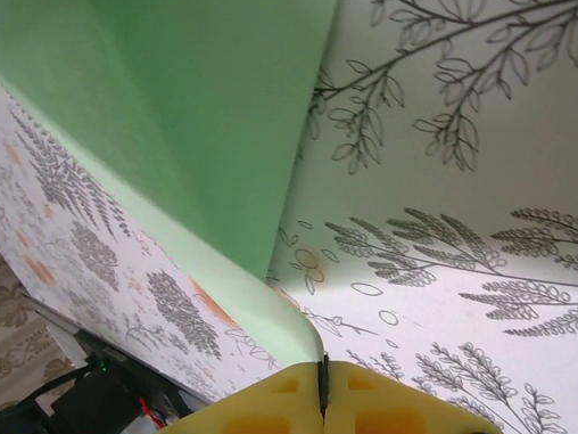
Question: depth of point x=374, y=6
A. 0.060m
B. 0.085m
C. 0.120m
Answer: B

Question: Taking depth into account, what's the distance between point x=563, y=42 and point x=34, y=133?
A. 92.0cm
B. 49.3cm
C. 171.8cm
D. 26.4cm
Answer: D

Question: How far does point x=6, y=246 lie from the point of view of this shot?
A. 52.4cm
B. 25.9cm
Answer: A

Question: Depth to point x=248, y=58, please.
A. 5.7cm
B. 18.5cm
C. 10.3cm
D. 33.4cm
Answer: C

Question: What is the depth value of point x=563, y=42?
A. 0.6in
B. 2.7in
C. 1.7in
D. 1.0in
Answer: B

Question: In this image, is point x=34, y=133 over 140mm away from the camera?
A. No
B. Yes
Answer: B

